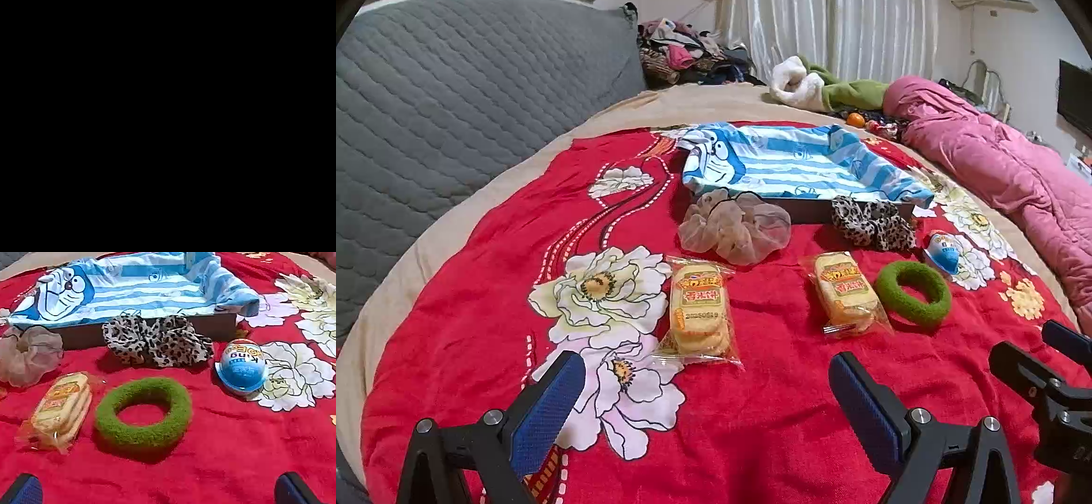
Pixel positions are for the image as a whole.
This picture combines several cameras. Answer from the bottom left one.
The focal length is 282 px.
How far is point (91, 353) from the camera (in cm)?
33.6
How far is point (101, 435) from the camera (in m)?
0.221
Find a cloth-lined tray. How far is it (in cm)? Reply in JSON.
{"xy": [148, 291], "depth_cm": 46.4}
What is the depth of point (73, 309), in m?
0.444
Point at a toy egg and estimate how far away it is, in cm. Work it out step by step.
Pixel: (242, 362)
Edges: (221, 354), (265, 383)
Size in pixels = √((265 − 221)² + (383 − 354)²) = 53 px
Physical size ≈ 5.0 cm
Depth = focal length × physical size / size in pixels = 282 × 5.0 / 53 = 26.6 cm
